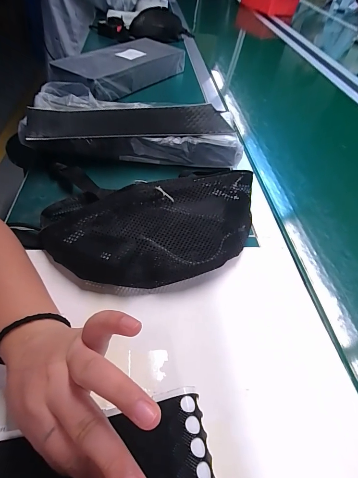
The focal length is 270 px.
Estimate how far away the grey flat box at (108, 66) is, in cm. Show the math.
Edges: (55, 80), (181, 49)
Actual span ≈ 32.2 cm
Span in pixels = sqrt((181 - 55)^2 + (80 - 49)^2) = 130 px
Depth = focal length * actual span / span in pixels = 270 * 32.2 / 130 = 66.9 cm
